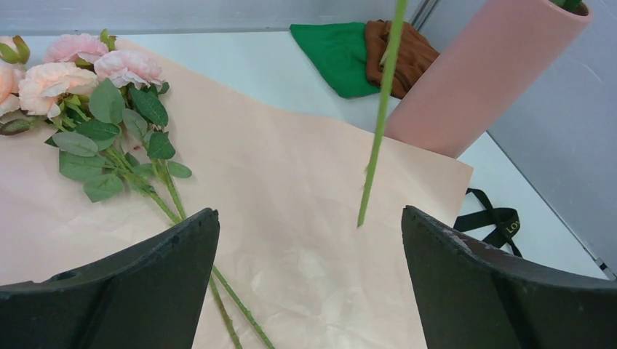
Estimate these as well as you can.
Input: Let me check the distance from the spot at pixel (132, 86) to the spot at pixel (30, 90). (in inches) No need to be exact.
Output: 4 in.
Input: Of the spot at pixel (132, 86) and the spot at pixel (503, 51), which one is farther from the camera?
Output: The spot at pixel (132, 86).
Input: the camera and the spot at pixel (323, 302) less than 6 in apart?
Output: No.
Input: Give the 3D distance separating the spot at pixel (503, 51) and the spot at pixel (131, 173). (in inches) No need to be exact.
Output: 16 in.
Input: Depth estimate for the spot at pixel (131, 173), please. (in inches) No need to be exact.
Output: 13 in.
Input: Find the depth of the spot at pixel (259, 270). (in inches) No need to be exact.
Output: 14 in.
Input: Tell me the distance from the viewpoint to the spot at pixel (30, 90). (in inches) No need to be exact.
Output: 13 in.
Input: What is the distance between the spot at pixel (259, 270) and the spot at pixel (303, 322), measured point to point in inches? No need to be exact.
Output: 3 in.
